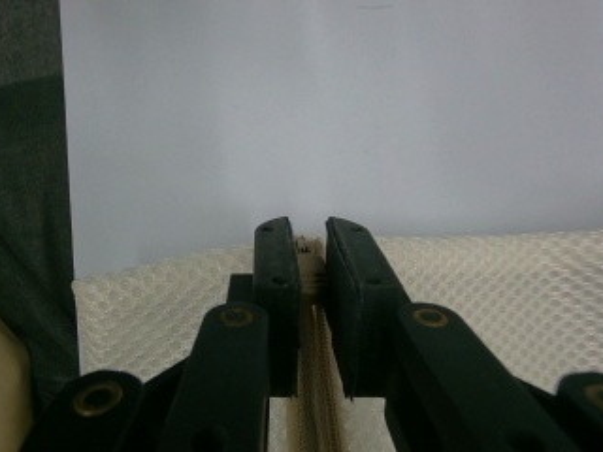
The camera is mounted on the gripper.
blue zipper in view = No
measured depth of the zipper (metres) = 0.10
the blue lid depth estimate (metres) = Blue lid not found
